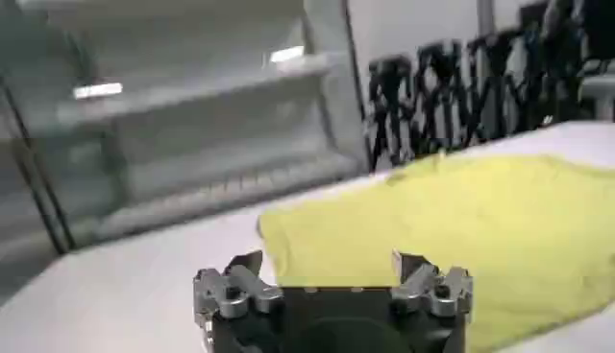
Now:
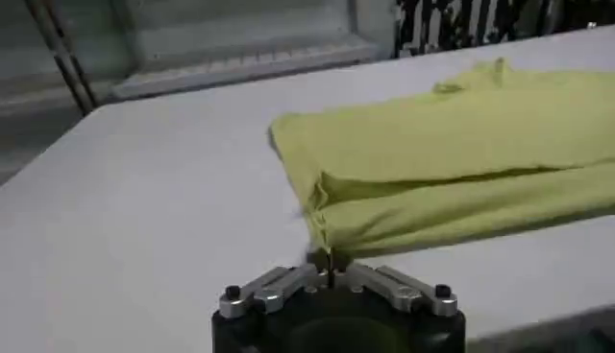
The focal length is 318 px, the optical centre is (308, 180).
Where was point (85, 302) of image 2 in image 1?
out of view
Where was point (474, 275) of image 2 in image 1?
out of view
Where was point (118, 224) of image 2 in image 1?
out of view
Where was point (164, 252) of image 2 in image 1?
out of view
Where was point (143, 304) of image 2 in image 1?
out of view
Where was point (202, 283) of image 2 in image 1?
out of view
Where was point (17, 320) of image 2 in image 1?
out of view
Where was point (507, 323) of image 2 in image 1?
out of view
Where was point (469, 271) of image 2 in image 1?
out of view
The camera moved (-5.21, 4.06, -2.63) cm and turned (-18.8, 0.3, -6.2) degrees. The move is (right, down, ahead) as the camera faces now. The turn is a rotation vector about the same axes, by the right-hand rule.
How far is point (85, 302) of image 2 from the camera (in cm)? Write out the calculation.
Match in image 1: out of view, so can't triangulate
Estimated depth ≈ 22.4 cm
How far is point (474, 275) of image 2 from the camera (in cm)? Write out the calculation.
Match in image 1: out of view, so can't triangulate
Estimated depth ≈ 21.4 cm
